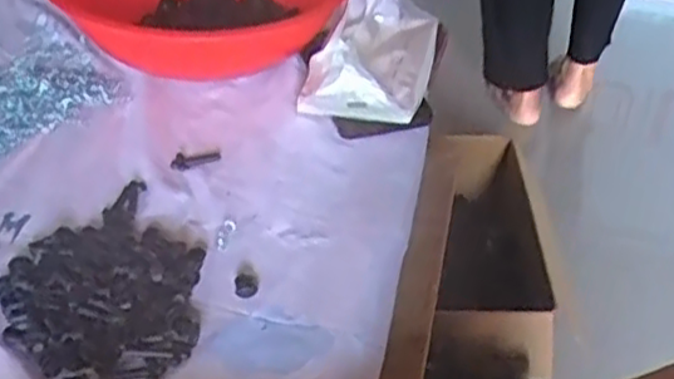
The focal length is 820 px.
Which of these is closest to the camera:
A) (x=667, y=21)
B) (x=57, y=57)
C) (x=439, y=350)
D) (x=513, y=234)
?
(x=57, y=57)

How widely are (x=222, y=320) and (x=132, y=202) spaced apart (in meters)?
0.124

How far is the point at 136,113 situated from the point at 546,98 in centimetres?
89.9

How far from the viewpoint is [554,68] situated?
4.692 feet

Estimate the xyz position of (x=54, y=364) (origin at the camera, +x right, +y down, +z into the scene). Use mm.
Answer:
(-152, 94, 444)

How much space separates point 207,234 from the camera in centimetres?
52.7

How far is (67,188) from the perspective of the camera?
0.565 m

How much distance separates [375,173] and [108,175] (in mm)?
187

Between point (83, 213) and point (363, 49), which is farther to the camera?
point (363, 49)

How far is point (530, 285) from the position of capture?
1045 mm

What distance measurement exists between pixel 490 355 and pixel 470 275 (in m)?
0.209

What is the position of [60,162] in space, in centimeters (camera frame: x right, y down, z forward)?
(-19.6, -1.9, 58.7)

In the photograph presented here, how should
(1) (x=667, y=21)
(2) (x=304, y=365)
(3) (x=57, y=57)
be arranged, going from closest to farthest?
(2) (x=304, y=365) → (3) (x=57, y=57) → (1) (x=667, y=21)

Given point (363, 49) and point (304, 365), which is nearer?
point (304, 365)

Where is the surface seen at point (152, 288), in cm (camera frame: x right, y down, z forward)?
(-10.7, 5.7, 47.8)

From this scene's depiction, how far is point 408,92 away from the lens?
2.003 ft

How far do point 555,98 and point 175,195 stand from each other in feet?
3.211

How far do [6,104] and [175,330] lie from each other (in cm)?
27.7

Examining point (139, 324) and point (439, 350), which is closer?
point (139, 324)

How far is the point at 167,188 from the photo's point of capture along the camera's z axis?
1.838 feet

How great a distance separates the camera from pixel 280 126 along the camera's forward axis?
613 mm

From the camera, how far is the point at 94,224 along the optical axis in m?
0.536

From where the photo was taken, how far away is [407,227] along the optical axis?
52.3 centimetres
